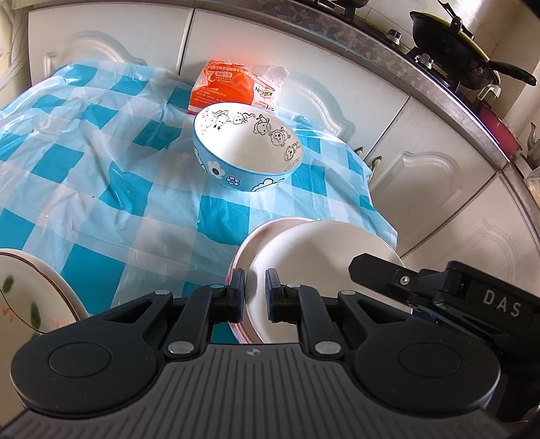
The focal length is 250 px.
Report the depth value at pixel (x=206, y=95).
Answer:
Pixel (x=206, y=95) appears at a camera distance of 30.1 centimeters.
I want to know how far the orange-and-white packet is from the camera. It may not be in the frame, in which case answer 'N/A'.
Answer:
In this image, the depth of the orange-and-white packet is roughly 30.0 centimeters.
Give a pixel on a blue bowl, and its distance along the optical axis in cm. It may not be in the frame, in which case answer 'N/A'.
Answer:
(x=248, y=149), 29.5 centimeters
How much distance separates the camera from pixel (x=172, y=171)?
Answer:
The z-distance from the camera to pixel (x=172, y=171) is 25.3 centimeters.
